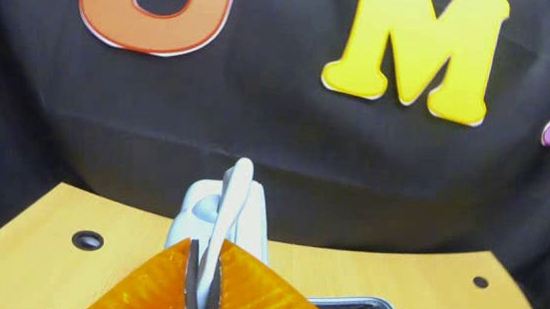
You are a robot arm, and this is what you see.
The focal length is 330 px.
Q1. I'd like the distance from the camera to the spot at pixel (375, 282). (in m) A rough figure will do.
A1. 0.55

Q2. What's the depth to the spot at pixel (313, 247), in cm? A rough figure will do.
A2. 61

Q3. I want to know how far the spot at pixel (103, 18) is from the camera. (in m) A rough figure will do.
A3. 0.40

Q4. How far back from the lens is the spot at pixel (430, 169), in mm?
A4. 550

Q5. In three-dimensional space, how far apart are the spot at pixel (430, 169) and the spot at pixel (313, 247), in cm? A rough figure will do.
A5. 28

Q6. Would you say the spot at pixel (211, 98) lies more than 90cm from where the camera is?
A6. no

